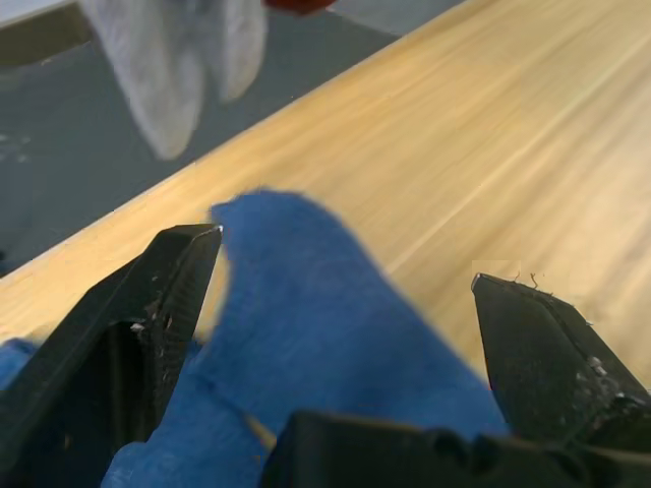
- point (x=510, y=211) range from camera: 24 cm
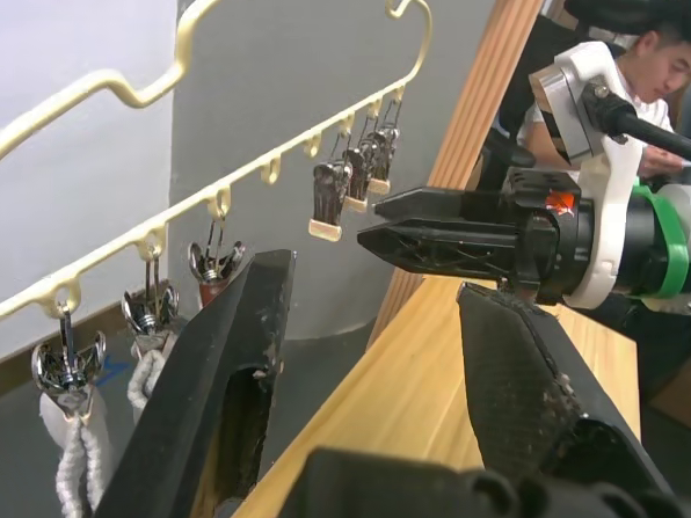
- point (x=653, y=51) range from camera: 92 cm
